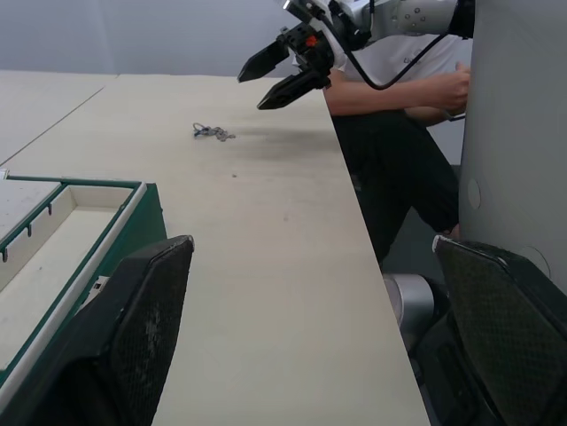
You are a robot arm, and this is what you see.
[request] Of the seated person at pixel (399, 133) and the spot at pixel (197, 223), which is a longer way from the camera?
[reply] the seated person at pixel (399, 133)
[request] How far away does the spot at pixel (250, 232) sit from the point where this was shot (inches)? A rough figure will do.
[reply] 12 in
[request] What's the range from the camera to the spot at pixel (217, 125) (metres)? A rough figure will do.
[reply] 0.48 m
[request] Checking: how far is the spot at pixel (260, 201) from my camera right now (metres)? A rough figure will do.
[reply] 0.34 m
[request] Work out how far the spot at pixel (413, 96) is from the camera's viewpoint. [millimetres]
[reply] 817 mm
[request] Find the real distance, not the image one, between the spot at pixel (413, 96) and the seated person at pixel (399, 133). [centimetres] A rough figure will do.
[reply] 9 cm
